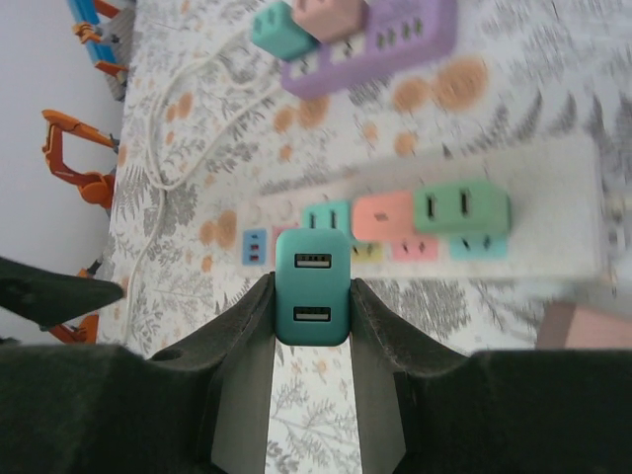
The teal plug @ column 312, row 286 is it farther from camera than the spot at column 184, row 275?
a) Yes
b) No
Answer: b)
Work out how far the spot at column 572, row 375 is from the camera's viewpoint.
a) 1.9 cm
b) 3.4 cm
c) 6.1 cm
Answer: b)
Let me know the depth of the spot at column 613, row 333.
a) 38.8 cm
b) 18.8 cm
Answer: b)
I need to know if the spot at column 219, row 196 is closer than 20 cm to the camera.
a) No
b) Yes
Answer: a)
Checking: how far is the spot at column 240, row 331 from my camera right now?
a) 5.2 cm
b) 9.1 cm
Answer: b)
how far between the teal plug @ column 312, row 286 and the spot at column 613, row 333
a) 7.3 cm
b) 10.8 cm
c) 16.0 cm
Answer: c)
